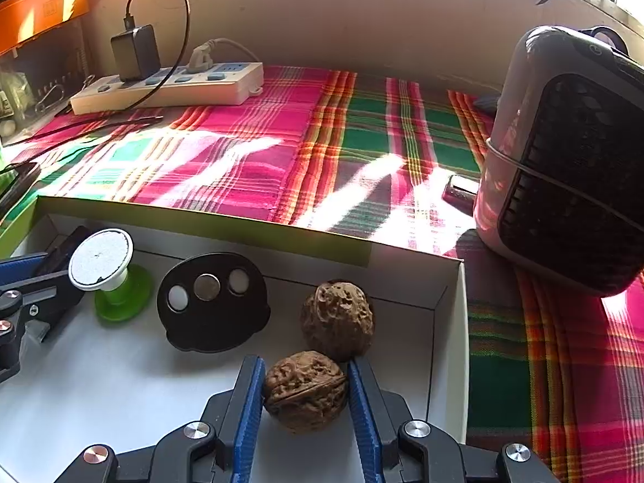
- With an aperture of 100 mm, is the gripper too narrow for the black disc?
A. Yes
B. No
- B
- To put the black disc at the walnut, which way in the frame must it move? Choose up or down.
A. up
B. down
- B
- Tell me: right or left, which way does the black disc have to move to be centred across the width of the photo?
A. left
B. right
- B
